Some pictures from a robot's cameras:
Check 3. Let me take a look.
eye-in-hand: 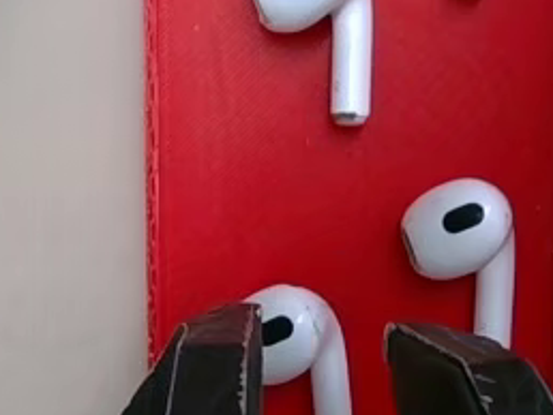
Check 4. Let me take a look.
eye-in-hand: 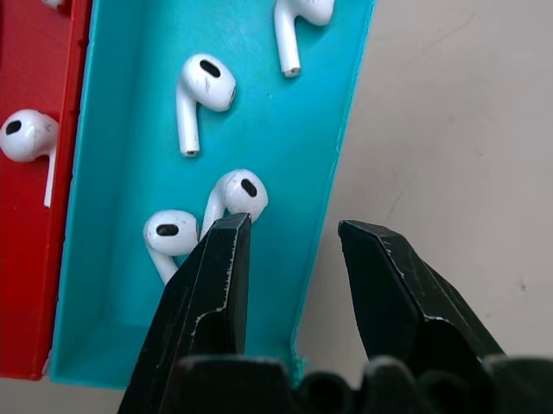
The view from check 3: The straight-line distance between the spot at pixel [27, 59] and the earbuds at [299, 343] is 6 cm.
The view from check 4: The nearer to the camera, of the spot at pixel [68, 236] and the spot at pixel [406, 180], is the spot at pixel [68, 236].
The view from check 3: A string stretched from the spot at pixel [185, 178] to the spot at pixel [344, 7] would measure 4 cm.
